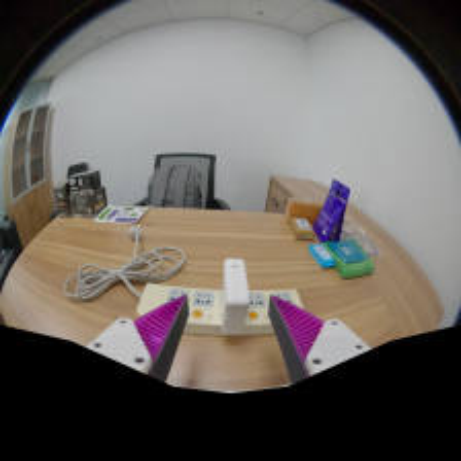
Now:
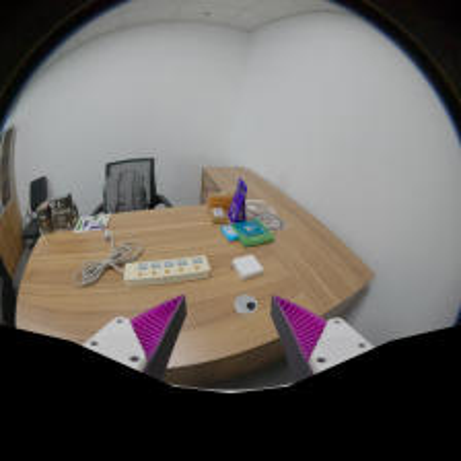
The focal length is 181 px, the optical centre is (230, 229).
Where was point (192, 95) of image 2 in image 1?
[258, 95]
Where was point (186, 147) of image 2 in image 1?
[251, 152]
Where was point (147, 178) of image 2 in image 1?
[205, 176]
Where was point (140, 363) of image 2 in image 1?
on the gripper
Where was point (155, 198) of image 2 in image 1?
[212, 202]
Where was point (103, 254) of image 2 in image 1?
[121, 258]
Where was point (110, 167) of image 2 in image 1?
[160, 159]
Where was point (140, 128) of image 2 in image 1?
[200, 125]
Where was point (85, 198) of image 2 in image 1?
[129, 193]
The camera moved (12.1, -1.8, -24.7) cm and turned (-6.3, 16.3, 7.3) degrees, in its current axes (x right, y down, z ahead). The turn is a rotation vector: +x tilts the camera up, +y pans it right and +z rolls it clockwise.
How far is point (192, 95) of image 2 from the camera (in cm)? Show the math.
In image 1: (258, 95)
Lens distortion: too large to triangulate
Depth by eye ≈ 140.6 cm
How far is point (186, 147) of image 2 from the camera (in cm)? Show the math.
In image 1: (251, 152)
Lens distortion: too large to triangulate
Depth by eye ≈ 170.1 cm
